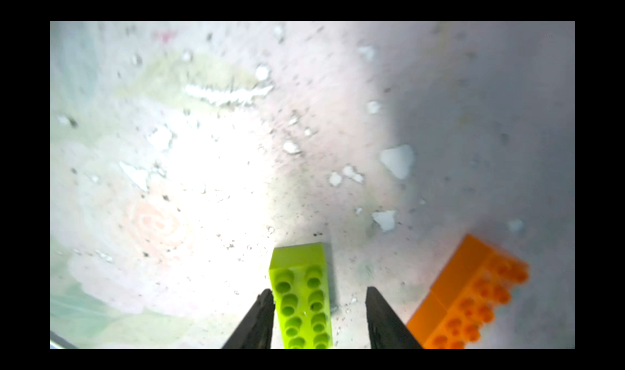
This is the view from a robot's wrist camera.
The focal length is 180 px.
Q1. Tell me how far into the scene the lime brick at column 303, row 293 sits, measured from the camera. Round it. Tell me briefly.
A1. About 10 centimeters from the camera.

